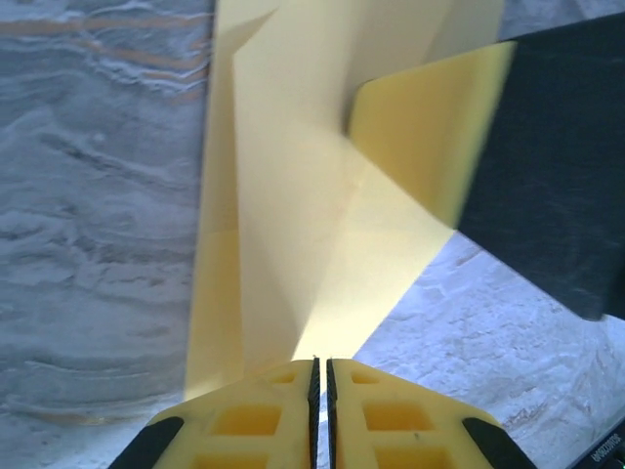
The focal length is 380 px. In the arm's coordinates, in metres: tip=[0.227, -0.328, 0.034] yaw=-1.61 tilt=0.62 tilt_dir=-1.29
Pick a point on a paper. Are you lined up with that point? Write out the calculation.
Paper: pixel (313, 243)
Where the gripper would land if it went straight down: (283, 343)
Gap right in the image ≈ 0.010 m
Gap up in the image ≈ 0.028 m
Image right, in the arm's axes = (cos(yaw), sin(yaw)) = (cos(-1.61), sin(-1.61)) = (-0.039, -0.999)
Image up, in the arm's axes = (-sin(yaw), cos(yaw)) = (0.999, -0.039)
Move = gap right * image right + gap up * image up = 0.010 * (-0.039, -0.999) + 0.028 * (0.999, -0.039) = (0.028, -0.011) m
New position = tip + move = (0.227, -0.328) + (0.028, -0.011) = (0.255, -0.339) m
Distance to move = sqrt(0.028^2 + (-0.011)^2) = 0.030 m
Lined up (within 0.02 m)? 0.030 >= 0.02, so no
